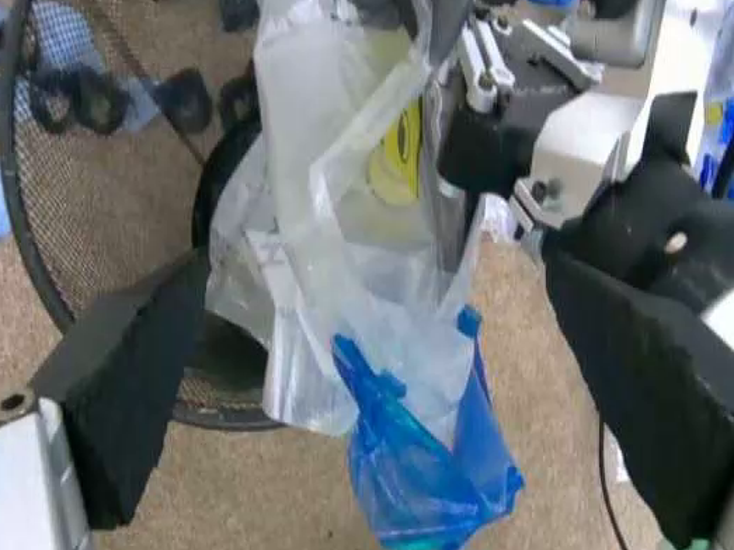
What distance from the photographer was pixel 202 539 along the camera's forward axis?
41.1 centimetres

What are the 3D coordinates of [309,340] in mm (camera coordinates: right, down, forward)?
(-23, 19, 180)

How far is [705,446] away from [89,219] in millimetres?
480

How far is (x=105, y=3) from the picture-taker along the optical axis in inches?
18.41

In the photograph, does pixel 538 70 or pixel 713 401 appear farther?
pixel 538 70

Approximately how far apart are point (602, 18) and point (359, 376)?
11.9 cm

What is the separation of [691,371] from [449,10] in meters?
0.10

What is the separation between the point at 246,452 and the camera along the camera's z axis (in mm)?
443

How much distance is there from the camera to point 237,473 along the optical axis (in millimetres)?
436

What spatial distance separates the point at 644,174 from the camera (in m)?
0.15

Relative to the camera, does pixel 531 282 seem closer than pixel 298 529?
No

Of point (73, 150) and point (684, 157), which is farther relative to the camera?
point (73, 150)

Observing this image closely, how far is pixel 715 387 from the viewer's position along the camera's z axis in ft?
0.26

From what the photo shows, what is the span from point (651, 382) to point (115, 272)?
450 millimetres

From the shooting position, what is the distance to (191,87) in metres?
0.50

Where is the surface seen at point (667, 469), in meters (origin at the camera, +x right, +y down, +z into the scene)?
(0.056, 0.027, 0.090)

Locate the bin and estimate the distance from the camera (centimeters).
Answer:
[75, 211], 42.1 centimeters

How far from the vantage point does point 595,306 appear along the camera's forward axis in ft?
0.36
